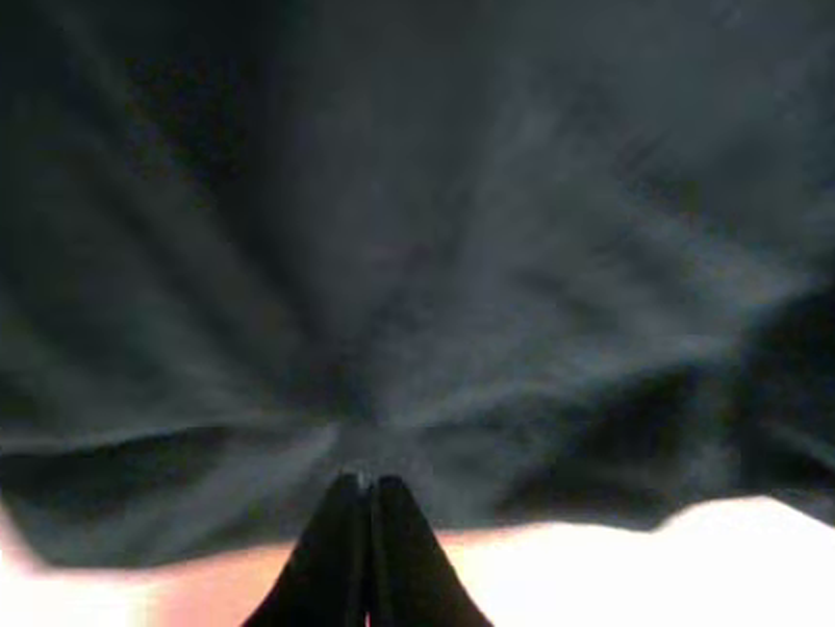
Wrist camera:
Tell me the sideways distance I'd have to cover to line up with the black garment @ column 483, row 214. Use centimeters. Return JSON. Count right as positive. Answer: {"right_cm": 2.2}
Based on the wrist camera, what up or down move of the end effector aligns it with the black garment @ column 483, row 214, in centimeters? Return JSON. Use signs: + is up. Answer: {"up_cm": 3.3}
Would the gripper still be short of the black garment @ column 483, row 214 after advancing 2.4 cm in the direction it points? Return JSON. Answer: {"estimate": true}
